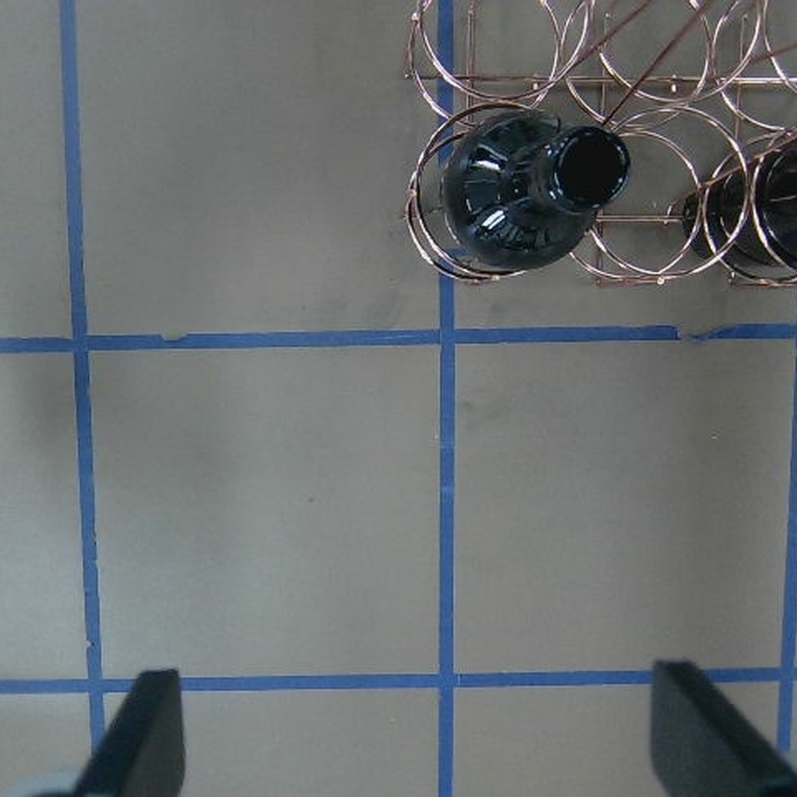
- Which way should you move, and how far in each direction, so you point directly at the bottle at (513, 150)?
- 5.6 cm to the right and 14.4 cm up.
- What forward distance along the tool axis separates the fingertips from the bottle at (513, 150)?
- Something like 18.8 cm.
